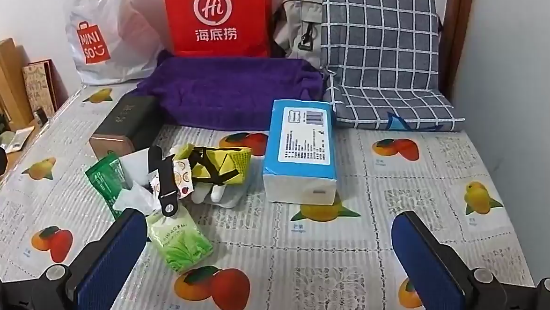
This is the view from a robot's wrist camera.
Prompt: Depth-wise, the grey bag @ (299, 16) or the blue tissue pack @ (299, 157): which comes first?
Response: Pretty sure it's the blue tissue pack.

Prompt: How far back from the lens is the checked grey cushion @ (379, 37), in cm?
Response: 53.6 centimetres or so.

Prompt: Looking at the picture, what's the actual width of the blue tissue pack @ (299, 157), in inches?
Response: 3.4 inches, roughly.

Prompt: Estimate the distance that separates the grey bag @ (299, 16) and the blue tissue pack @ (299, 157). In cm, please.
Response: The distance is about 36.9 centimetres.

